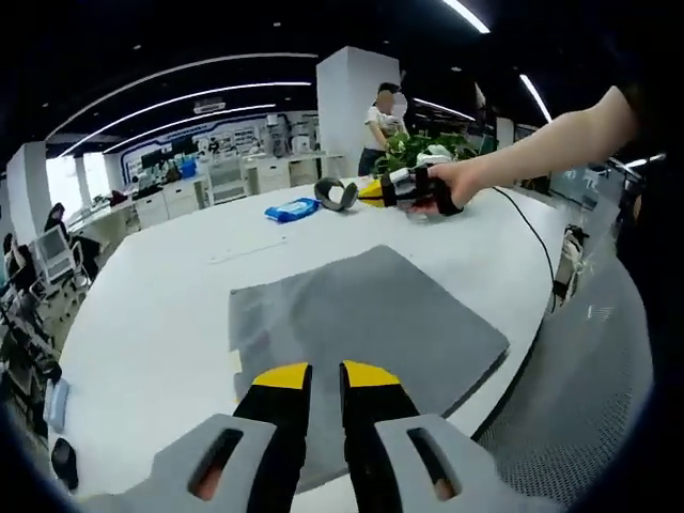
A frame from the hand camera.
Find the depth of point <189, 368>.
It's about 25.0 cm away.

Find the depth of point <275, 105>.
It's about 499.1 cm away.

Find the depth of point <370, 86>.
It's about 273.8 cm away.

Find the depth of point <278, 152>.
It's about 318.1 cm away.

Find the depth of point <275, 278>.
It's about 44.2 cm away.

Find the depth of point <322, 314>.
It's about 35.0 cm away.

